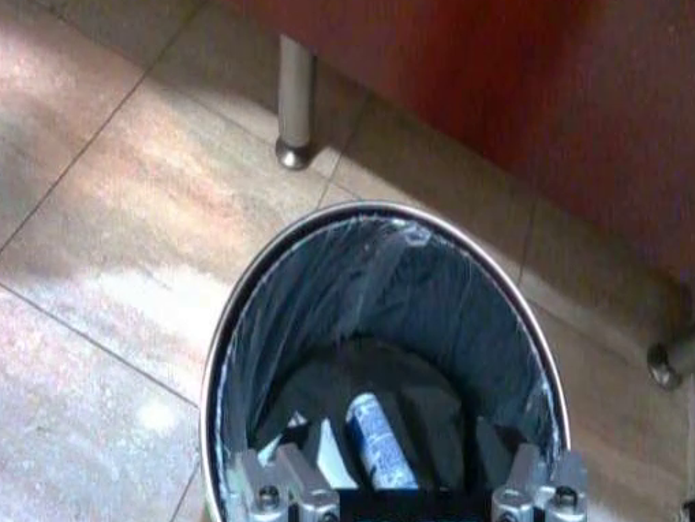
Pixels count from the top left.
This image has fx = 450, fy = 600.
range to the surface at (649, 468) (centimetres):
57
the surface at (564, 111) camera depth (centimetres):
43
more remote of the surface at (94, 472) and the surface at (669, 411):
surface at (669, 411)
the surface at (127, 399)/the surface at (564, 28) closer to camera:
surface at (564, 28)
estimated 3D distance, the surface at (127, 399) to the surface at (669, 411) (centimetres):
74
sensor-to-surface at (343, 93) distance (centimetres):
78
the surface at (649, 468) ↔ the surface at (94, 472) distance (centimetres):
70
